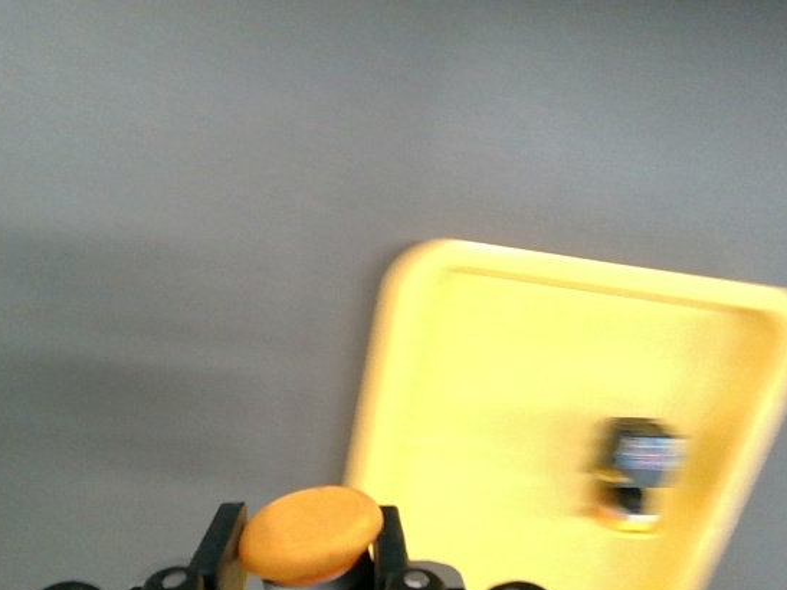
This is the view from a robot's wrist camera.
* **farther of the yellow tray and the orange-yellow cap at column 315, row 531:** the yellow tray
